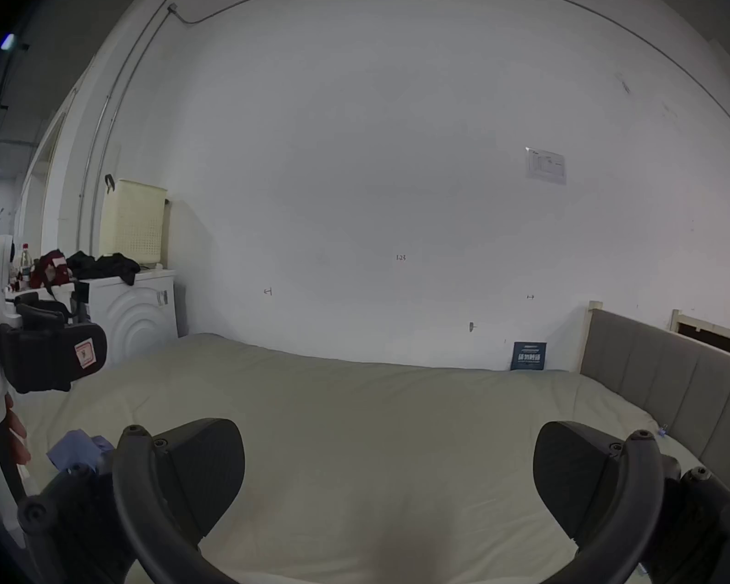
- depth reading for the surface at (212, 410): 62.2 centimetres
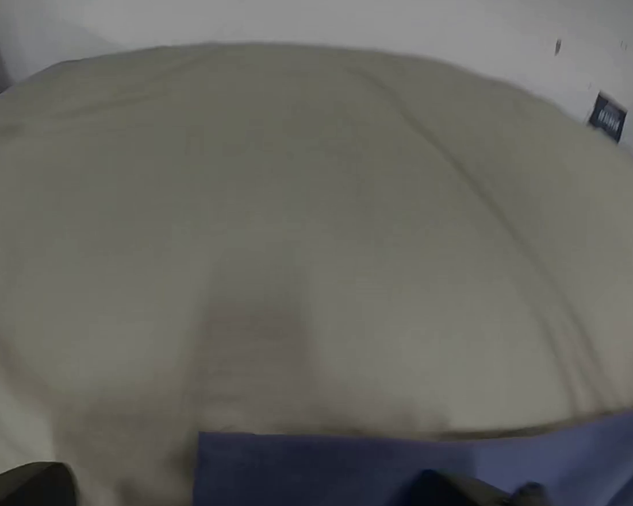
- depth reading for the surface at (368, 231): 18.4 centimetres
